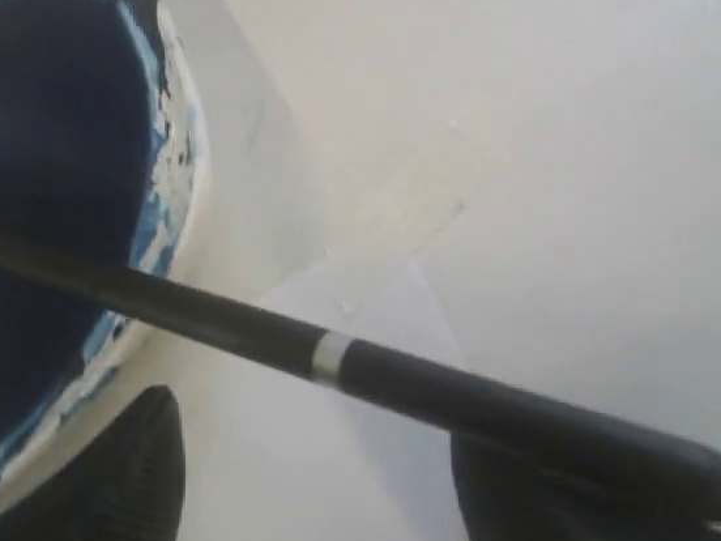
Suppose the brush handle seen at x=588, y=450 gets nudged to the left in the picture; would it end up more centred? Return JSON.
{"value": "yes"}
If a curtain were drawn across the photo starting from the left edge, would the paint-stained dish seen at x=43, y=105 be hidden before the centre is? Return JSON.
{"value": "yes"}
